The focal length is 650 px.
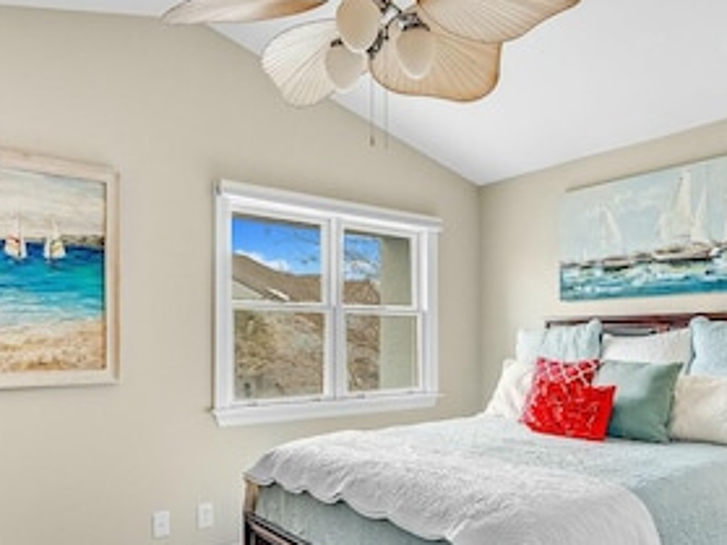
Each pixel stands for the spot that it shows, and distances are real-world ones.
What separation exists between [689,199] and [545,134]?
858 mm

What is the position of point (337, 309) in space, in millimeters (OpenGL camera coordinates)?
(-148, -236, -3772)

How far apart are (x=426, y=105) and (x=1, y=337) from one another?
2430 millimetres

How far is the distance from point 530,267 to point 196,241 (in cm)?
212

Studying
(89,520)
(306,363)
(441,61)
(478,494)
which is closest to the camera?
(478,494)

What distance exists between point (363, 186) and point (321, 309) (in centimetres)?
77

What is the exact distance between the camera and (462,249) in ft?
14.5

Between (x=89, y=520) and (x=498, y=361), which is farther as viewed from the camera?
(x=498, y=361)

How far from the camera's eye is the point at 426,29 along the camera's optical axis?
6.09 ft

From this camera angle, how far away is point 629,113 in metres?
3.37

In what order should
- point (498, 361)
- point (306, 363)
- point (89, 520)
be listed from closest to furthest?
point (89, 520)
point (306, 363)
point (498, 361)

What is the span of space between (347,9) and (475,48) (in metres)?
0.55

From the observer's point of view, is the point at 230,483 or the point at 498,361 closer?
the point at 230,483

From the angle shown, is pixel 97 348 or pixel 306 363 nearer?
pixel 97 348

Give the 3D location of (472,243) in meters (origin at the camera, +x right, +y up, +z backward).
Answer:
(0.76, 0.17, -4.48)

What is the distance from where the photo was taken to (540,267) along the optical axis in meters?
4.09

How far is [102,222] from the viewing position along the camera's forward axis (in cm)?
291

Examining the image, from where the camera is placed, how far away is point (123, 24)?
122 inches

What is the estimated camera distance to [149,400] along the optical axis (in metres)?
3.00

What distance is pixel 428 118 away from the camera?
386 centimetres

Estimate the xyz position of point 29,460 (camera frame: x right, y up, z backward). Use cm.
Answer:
(-140, -80, -267)

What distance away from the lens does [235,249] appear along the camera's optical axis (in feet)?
11.4

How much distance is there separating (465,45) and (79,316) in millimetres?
1941
